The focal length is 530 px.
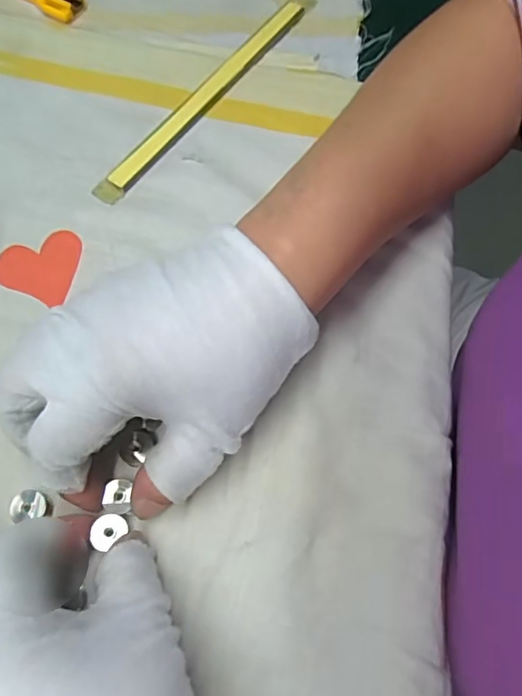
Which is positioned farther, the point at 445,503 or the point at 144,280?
the point at 445,503

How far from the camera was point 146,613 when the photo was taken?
0.587ft

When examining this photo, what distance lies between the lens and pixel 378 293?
270 mm

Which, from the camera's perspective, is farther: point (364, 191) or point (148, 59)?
point (148, 59)

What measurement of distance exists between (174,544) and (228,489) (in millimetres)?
32

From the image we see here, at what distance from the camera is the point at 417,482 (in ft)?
0.76

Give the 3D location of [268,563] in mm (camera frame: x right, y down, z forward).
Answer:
(4, 90, 218)

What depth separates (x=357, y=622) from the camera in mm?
207

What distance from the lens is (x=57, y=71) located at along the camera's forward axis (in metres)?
0.33

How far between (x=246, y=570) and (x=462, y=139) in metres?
0.21

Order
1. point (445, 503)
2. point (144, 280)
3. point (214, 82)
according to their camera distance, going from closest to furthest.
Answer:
1. point (144, 280)
2. point (445, 503)
3. point (214, 82)

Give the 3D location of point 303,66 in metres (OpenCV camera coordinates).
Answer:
(0.027, -0.171, 0.332)

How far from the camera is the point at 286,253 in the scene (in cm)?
20.6

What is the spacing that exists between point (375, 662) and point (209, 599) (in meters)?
0.07

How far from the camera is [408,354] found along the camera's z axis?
255mm

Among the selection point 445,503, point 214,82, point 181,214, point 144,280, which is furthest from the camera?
point 214,82

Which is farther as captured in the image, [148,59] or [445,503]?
[148,59]

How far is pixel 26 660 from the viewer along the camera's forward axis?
0.484 ft

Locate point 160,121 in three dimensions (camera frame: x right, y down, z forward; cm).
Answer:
(-5.7, -13.0, 31.5)

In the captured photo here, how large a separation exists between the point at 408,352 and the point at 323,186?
9.0cm

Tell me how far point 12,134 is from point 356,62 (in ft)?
0.69

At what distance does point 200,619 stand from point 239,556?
0.03 metres

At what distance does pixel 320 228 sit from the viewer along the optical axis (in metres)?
0.21
